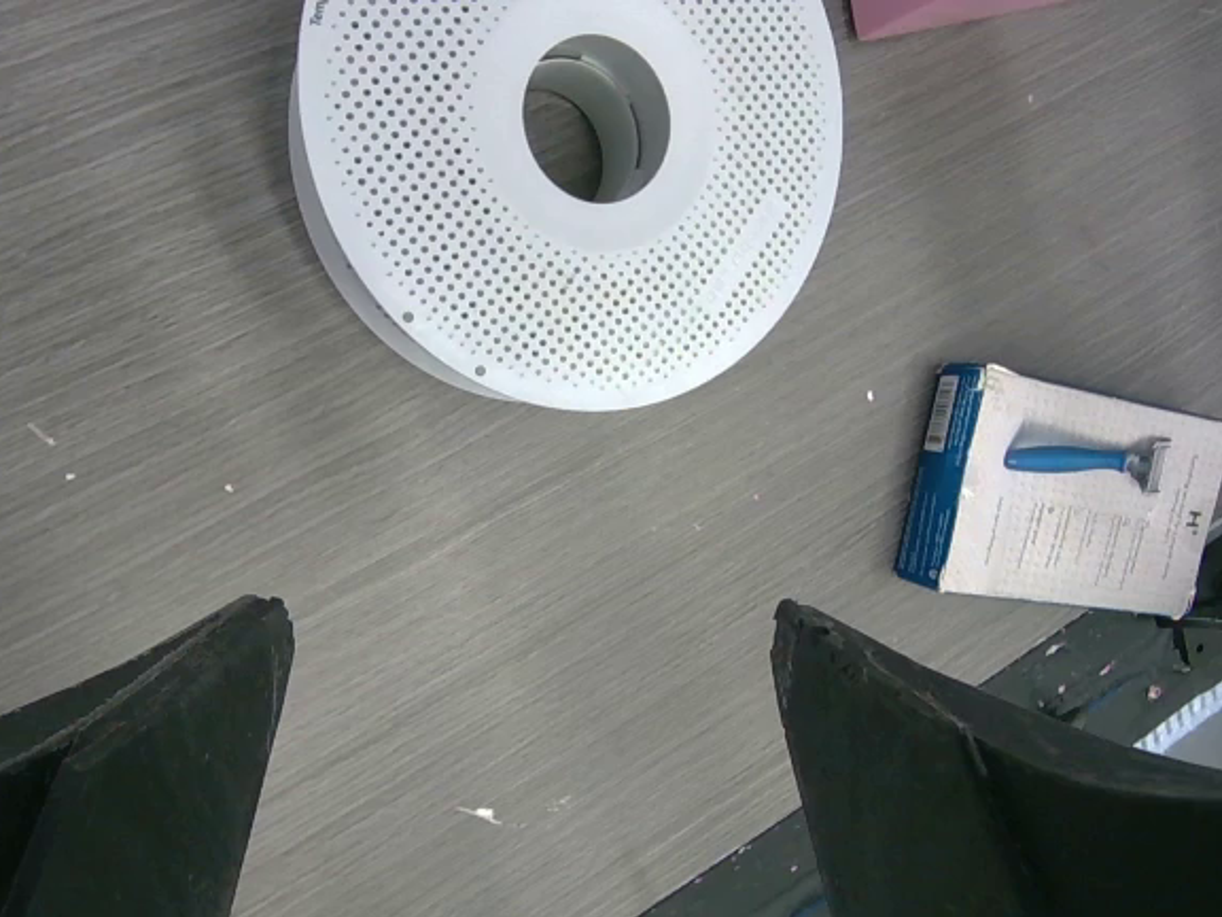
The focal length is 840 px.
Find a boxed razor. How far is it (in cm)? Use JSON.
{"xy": [1057, 493], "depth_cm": 42.6}
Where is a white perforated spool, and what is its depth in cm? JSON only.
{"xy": [514, 287], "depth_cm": 28.2}
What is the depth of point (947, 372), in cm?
41.8
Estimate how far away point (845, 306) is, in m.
0.404
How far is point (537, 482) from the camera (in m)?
0.367
